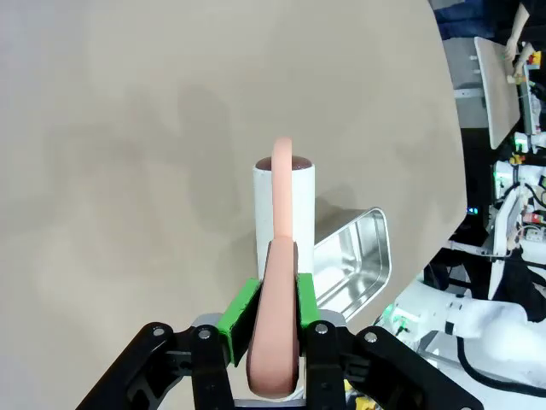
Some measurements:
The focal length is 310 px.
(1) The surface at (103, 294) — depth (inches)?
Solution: 10.0
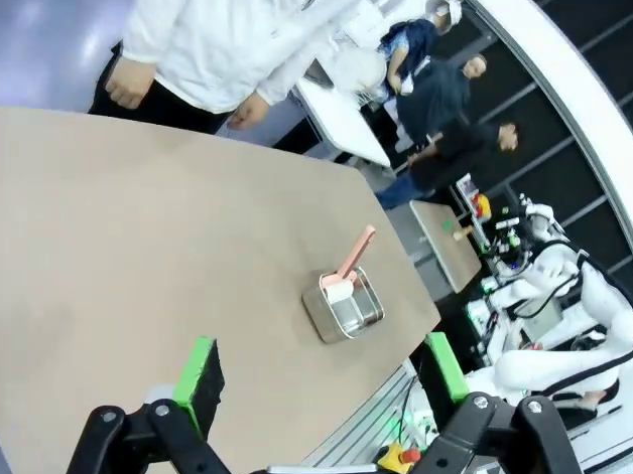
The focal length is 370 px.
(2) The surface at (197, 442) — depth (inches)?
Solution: 3.3
